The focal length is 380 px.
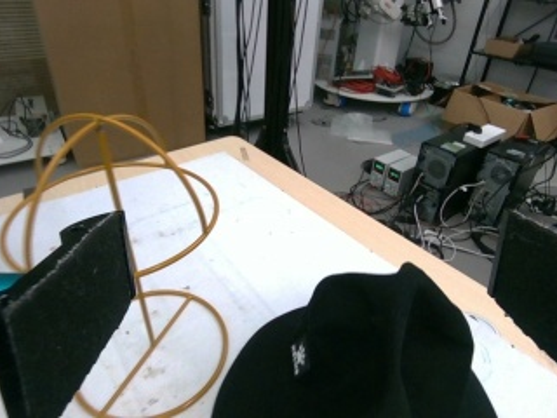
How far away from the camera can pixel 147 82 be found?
1985mm

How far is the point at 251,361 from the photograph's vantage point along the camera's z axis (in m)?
0.37

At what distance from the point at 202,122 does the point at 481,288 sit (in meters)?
2.01

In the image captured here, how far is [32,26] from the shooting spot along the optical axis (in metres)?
2.13

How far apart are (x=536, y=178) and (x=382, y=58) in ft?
5.41

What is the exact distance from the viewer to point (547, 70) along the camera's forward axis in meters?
2.74

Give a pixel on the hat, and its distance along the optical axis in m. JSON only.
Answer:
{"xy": [362, 357], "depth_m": 0.258}

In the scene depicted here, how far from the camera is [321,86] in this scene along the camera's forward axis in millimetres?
3090

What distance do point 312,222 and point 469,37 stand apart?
3283 millimetres

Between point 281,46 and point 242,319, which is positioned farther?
point 281,46

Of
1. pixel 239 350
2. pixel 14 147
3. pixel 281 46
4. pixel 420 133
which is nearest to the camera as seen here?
pixel 239 350

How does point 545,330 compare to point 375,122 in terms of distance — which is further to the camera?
point 375,122

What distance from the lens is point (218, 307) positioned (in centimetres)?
43.2

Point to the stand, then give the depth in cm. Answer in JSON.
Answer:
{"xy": [110, 169], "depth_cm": 27.2}

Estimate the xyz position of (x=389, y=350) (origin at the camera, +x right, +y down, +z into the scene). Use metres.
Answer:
(0.068, 0.087, 0.233)

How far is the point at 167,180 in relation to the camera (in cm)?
68.5

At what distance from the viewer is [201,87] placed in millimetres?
2161

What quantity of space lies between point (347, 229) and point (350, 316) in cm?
32.1

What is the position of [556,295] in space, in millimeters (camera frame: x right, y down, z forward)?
(54, 17, 74)
